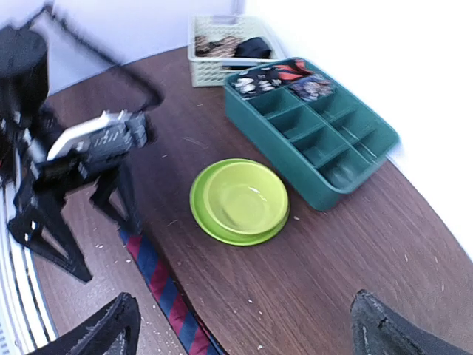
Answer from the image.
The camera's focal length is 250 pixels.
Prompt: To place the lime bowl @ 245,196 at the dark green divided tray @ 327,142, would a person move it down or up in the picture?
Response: Up

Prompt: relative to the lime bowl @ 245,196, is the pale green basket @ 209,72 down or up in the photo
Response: Up

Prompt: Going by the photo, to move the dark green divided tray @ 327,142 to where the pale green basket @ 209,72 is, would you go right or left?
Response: Left

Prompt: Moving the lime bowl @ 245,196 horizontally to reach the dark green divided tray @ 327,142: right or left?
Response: Right

